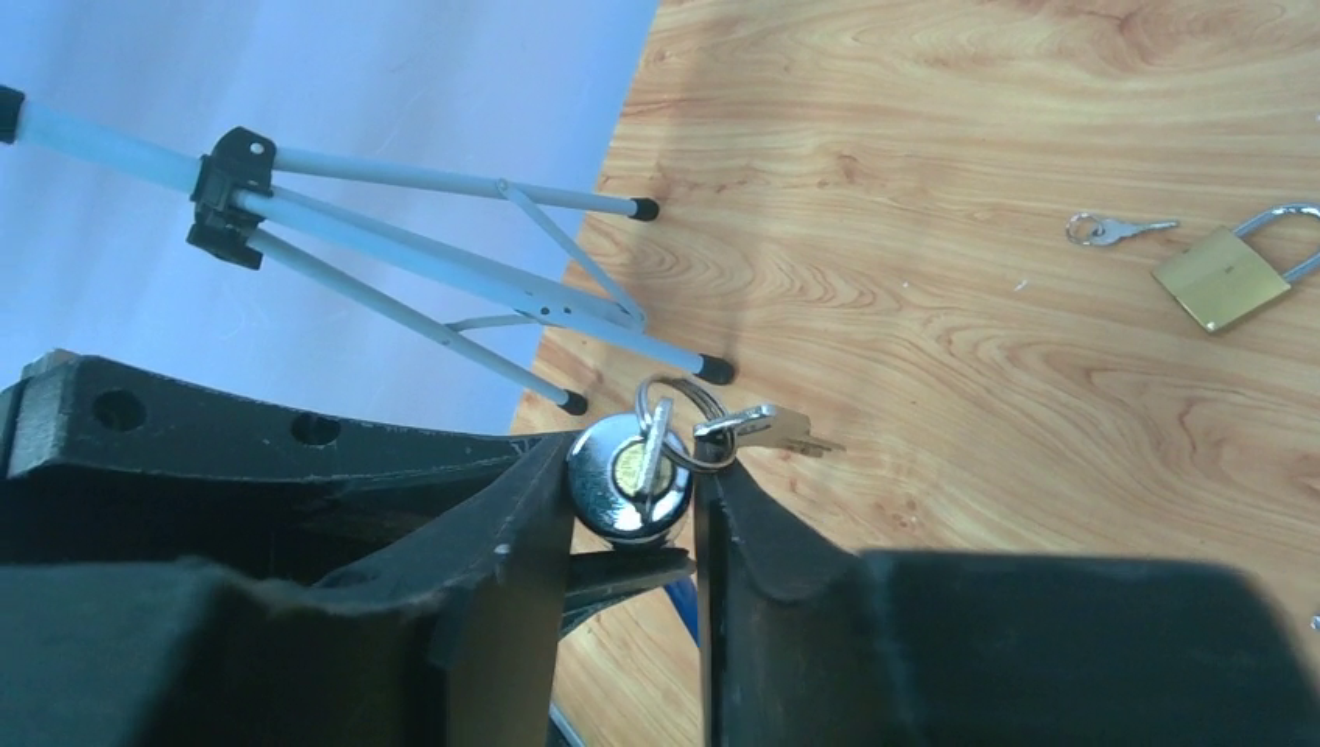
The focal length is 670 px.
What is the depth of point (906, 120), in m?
0.42
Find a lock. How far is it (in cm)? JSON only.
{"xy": [1221, 279], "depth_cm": 27.6}
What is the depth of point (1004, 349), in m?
0.34
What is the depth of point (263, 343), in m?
0.57
